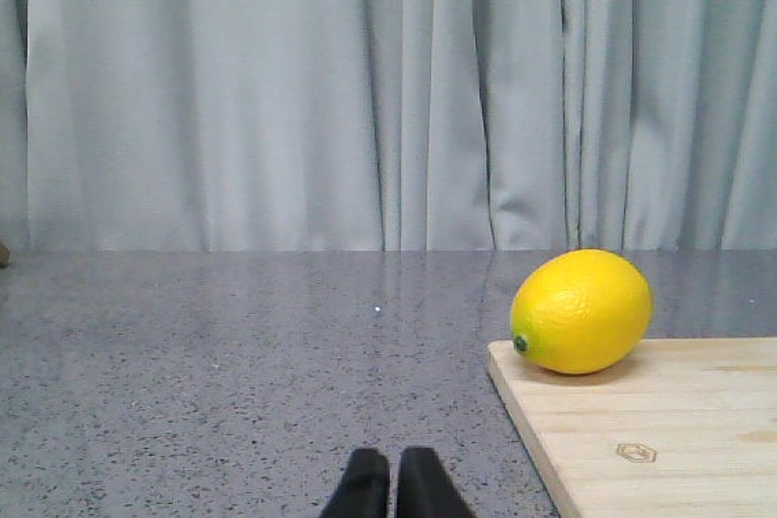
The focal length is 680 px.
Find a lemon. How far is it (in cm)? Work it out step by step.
Position in the image: (582, 310)
Endpoints: (511, 312), (650, 312)
Apparent size = 650 − 511 = 139 px
Real size ≈ 7.6 cm
Distance = focal length × real size / apparent size = 680 × 7.6 / 139 = 37.2 cm
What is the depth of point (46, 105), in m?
0.665
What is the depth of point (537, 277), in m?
0.377
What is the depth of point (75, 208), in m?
0.703
